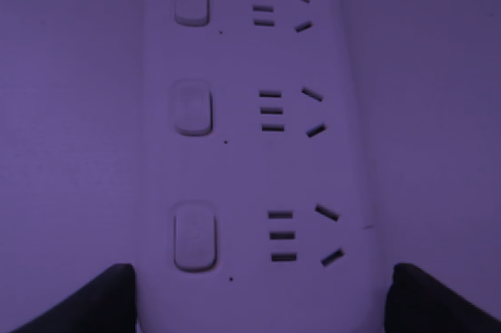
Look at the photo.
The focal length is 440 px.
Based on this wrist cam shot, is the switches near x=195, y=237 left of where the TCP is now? Yes
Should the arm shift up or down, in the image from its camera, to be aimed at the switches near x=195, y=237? Up
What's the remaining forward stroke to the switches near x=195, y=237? About 1.1 cm
